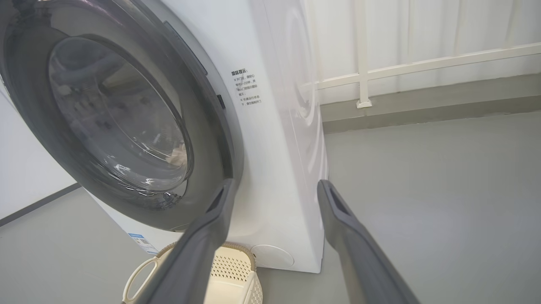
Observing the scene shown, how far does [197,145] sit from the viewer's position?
30.0 centimetres

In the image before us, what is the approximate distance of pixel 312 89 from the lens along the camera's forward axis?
0.568 meters

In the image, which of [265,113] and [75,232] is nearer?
[265,113]

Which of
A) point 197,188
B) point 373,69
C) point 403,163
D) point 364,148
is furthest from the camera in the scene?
point 373,69

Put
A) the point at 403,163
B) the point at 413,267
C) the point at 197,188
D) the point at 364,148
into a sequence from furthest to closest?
the point at 364,148 > the point at 403,163 > the point at 413,267 > the point at 197,188

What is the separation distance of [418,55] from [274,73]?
1.126m

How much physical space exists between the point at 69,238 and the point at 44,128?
2.847 feet

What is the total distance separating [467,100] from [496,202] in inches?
23.08

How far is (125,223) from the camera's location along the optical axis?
62.4 cm

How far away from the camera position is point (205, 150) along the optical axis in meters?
0.301

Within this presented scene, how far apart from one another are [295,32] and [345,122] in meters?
0.752

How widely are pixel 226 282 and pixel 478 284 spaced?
59.6 cm

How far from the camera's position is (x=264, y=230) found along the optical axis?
45.4 cm

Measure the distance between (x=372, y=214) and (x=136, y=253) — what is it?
0.848 metres

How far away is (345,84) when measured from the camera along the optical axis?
113.1 cm

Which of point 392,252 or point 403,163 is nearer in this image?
point 392,252

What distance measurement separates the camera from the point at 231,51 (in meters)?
0.253

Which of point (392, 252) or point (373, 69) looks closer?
point (392, 252)

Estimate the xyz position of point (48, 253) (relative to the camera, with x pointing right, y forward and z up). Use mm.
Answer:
(-1022, 924, -397)

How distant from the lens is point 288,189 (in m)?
0.362

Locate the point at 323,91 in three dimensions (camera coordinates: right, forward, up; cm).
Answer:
(32.7, 123.0, 45.7)

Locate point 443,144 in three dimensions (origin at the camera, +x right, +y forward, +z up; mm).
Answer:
(706, 816, 98)

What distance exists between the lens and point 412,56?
1015 mm
